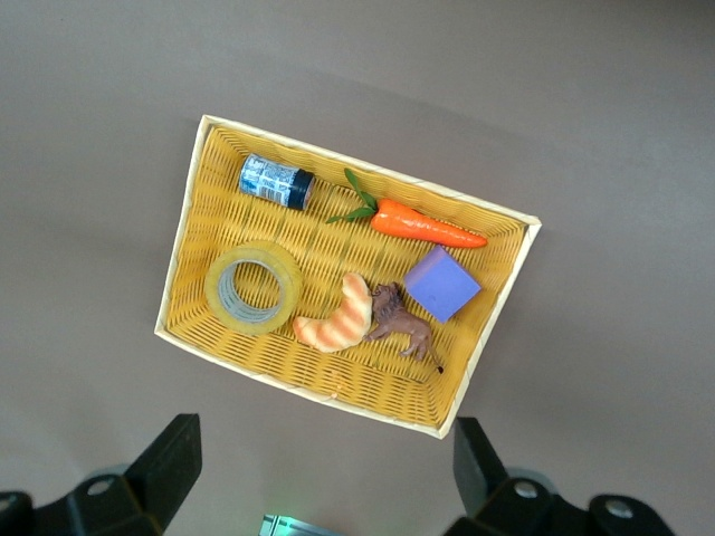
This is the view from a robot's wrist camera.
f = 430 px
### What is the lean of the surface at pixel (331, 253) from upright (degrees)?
89°.

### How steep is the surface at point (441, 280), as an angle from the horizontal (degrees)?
2°.

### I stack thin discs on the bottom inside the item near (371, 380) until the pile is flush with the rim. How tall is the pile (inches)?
2.6 inches.

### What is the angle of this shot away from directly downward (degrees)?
13°.

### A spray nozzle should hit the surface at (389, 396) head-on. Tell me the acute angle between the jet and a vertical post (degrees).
62°.

